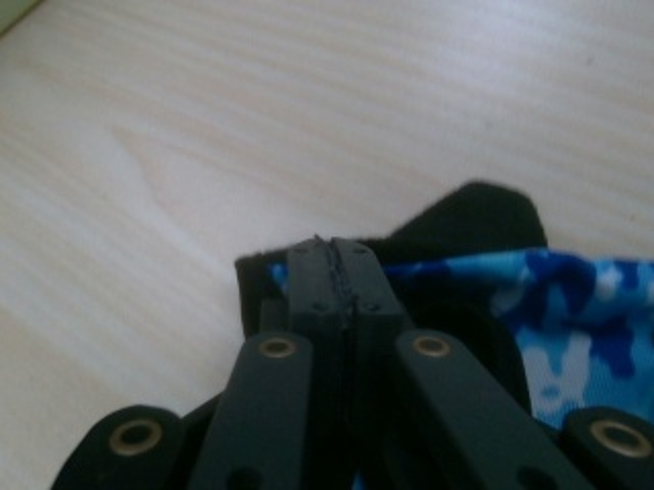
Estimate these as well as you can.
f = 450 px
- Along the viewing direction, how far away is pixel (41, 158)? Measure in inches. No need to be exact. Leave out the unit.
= 6
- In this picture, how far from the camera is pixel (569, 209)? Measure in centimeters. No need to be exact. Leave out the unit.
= 15
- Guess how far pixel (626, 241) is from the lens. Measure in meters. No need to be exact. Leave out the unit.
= 0.14
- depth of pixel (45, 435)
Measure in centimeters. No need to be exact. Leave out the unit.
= 12
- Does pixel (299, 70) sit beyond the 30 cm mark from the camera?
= Nope.
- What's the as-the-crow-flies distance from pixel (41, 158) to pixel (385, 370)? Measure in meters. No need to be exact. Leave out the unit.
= 0.15
